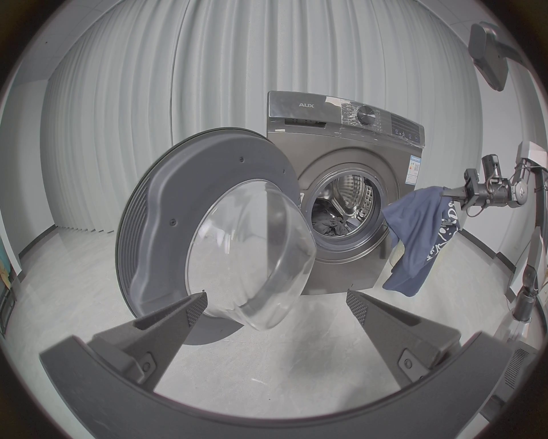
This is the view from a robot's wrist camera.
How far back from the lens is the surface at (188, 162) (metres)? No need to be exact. 0.14 m
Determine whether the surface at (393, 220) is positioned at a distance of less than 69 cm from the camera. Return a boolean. True
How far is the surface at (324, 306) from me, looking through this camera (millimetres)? 649 mm
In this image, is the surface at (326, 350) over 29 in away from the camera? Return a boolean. False
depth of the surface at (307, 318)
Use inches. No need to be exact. 23 in
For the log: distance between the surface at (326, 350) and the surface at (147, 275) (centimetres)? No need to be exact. 67 cm
